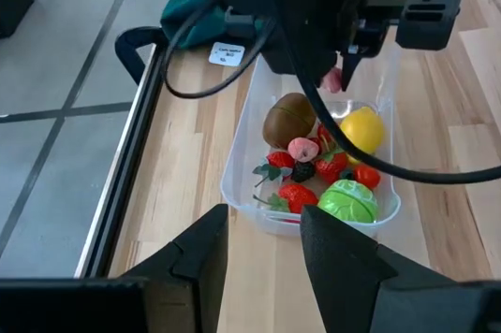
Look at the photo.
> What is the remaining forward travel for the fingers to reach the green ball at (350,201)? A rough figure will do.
12 cm
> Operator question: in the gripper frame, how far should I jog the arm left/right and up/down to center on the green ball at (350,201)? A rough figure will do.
8 cm to the right, then 5 cm down
